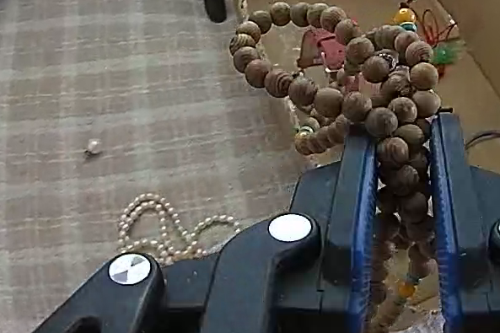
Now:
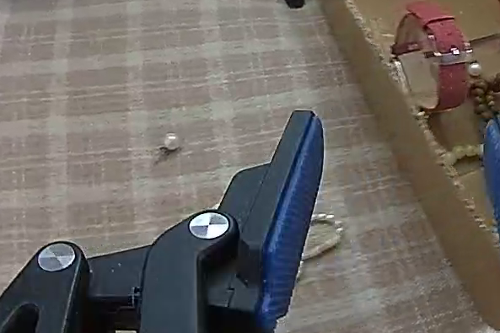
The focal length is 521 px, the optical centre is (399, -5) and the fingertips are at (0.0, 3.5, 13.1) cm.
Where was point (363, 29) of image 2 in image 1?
[270, 44]
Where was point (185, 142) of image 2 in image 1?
[108, 147]
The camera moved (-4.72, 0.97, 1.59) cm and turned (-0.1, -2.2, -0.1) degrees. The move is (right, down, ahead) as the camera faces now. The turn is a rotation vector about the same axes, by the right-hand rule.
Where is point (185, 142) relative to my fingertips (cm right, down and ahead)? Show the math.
Same point in image 1: (108, 147)
Lens distortion: too large to triangulate
Depth by eye ≈ 24.9 cm
Right of the camera ≈ -11.2 cm
Down from the camera ≈ 7.8 cm
From the fingertips = (right, down, depth) − fingertips = (-11.2, 7.8, 24.9) − (0.0, 3.5, 13.1) = (-11.2, 4.3, 11.8) cm
Between the fingers? no
